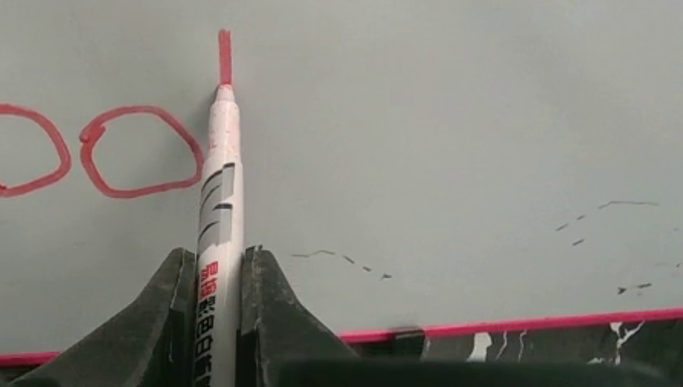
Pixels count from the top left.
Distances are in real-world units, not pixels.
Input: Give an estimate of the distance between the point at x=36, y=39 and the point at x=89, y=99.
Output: 0.022 m
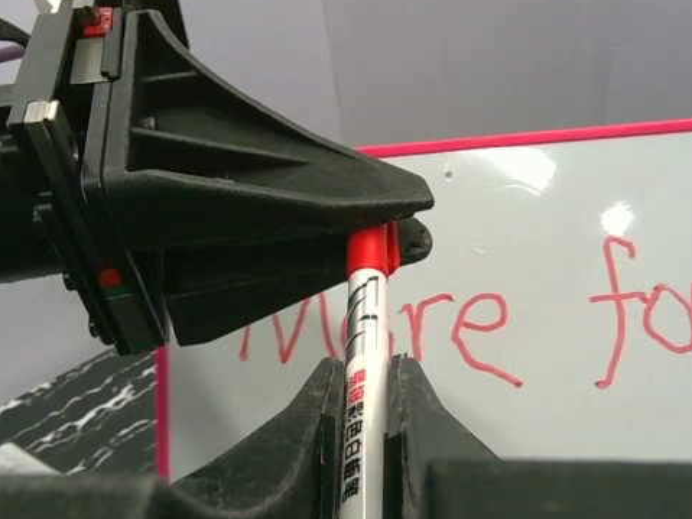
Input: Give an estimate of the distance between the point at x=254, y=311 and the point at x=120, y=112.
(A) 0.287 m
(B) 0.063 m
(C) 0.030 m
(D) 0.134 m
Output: B
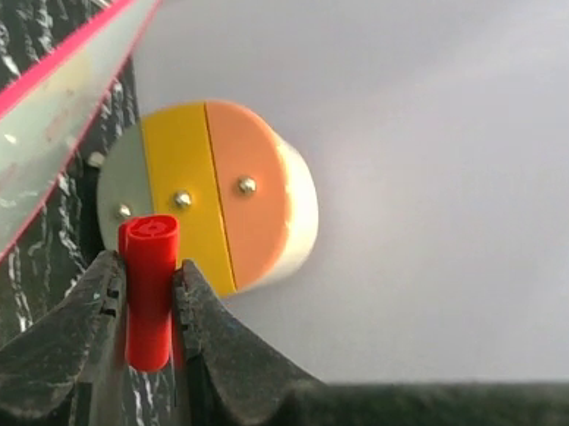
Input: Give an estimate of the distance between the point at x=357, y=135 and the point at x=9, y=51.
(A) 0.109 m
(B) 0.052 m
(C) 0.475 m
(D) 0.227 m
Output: C
